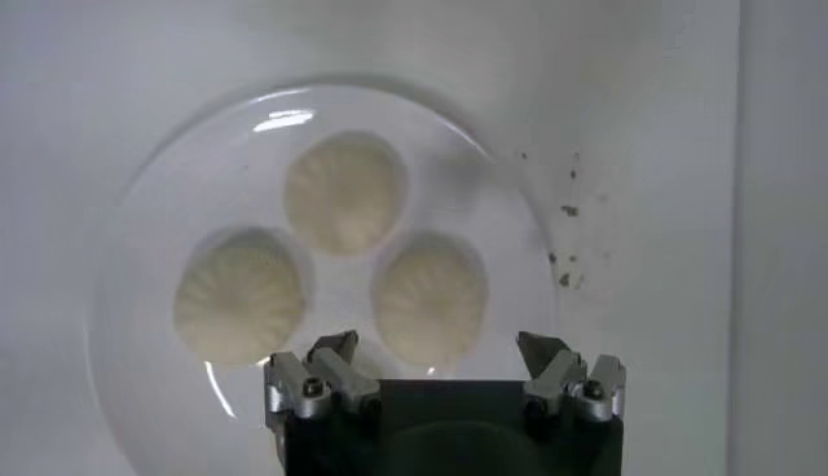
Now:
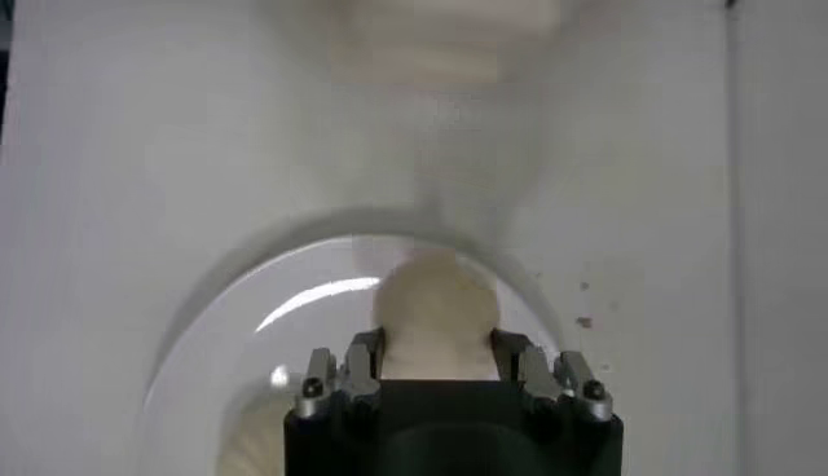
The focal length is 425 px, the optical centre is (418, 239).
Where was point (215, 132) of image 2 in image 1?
out of view
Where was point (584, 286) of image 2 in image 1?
[572, 175]
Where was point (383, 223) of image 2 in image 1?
[359, 84]
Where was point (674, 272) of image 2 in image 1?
[673, 169]
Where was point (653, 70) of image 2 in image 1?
out of view
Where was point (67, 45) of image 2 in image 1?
out of view
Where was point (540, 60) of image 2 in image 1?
out of view
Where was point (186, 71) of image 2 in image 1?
out of view
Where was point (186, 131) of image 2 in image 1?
out of view
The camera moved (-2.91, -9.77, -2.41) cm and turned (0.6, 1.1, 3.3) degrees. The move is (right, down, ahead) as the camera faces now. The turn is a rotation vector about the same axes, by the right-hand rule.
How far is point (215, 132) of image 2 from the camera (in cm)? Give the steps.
Match in image 1: out of view, so can't triangulate
Depth by eye: about 32.9 cm
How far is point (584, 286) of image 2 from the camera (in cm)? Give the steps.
Match in image 1: (572, 175)
Lens distortion: small
Corrected for the turn = (572, 175) rotated by (-0.6, -1.1, -3.3) degrees = (559, 172)
Shift in y = 172 - 286 = -114 px
Pixels from centre = 172 - 239 = -67 px
Depth = (focal length * move down - pixels from centre * move ahead) / shift = (425 * (-9.77) - (-67) * (-2.41)) / (-114) = (-4152.25 - 161.47) / (-114) = -4313.72 / (-114) = 37.8 cm
